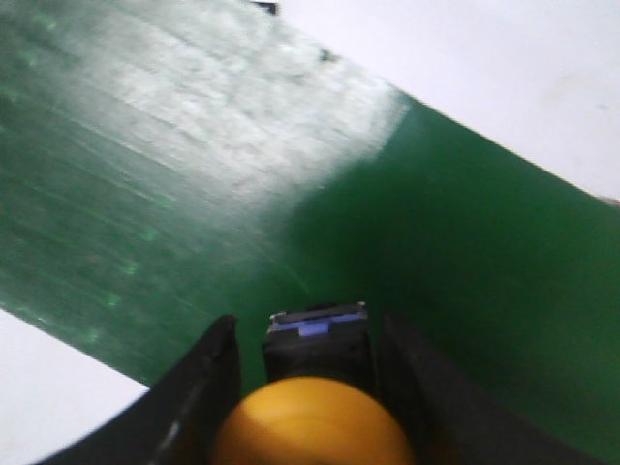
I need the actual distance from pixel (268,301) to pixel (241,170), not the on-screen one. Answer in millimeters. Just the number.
52
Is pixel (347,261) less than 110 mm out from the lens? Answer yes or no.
No.
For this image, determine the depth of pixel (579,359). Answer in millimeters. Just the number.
188
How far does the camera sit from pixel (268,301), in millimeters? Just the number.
188
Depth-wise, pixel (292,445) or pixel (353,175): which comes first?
pixel (292,445)
